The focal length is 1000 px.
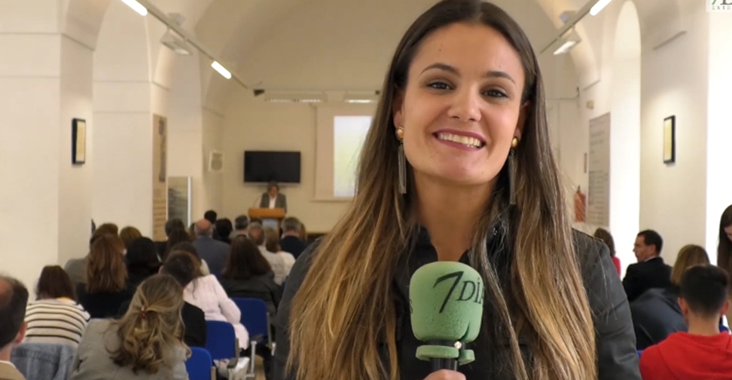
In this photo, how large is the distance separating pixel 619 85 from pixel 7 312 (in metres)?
11.9

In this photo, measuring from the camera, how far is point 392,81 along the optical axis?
76.6 inches

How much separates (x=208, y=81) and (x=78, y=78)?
8761mm

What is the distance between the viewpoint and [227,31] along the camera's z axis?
19023 mm

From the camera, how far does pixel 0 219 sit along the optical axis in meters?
10.3

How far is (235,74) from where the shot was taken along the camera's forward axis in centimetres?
1803

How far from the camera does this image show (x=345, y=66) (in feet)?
75.0

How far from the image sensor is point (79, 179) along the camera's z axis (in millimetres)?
11065

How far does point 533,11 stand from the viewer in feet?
67.0

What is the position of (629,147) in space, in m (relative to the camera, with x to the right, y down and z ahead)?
(3.82, -0.62, 14.51)

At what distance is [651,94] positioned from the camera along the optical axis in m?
11.6

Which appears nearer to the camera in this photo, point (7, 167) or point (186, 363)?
point (186, 363)

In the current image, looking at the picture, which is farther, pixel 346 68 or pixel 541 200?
pixel 346 68

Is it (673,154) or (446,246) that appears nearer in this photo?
(446,246)

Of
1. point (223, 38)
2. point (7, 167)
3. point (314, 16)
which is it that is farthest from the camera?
point (314, 16)

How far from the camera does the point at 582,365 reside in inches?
69.3

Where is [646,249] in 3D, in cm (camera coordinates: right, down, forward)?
(224, 47, 800)

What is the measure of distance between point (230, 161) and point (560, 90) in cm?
764

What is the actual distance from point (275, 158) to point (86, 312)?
53.6 feet

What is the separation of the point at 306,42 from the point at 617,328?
2140 centimetres

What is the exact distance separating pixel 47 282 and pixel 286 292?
4361 mm

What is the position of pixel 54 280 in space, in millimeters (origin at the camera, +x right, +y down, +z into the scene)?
(-1843, 537, 5935)

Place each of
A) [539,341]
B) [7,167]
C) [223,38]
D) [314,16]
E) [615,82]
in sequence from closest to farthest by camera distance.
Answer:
[539,341]
[7,167]
[615,82]
[223,38]
[314,16]
